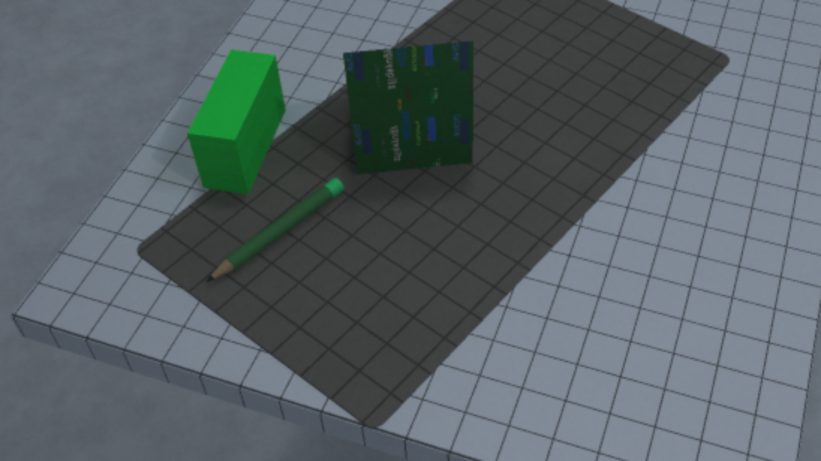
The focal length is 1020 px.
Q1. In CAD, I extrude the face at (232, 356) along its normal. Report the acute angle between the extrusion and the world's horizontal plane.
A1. approx. 90°

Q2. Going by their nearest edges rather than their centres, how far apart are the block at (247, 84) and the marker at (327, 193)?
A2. approx. 4.2 centimetres

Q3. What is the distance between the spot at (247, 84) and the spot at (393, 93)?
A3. approx. 12.0 centimetres

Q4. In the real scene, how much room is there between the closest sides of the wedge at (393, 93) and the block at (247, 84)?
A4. approx. 5.4 centimetres

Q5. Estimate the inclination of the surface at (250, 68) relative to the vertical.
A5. approx. 90°

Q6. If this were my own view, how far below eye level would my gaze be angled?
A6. approx. 50°

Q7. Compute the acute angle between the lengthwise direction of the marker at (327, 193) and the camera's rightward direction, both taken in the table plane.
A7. approx. 45°

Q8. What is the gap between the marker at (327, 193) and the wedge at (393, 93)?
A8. approx. 2.0 centimetres

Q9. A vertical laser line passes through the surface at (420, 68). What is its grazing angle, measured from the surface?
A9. approx. 0°

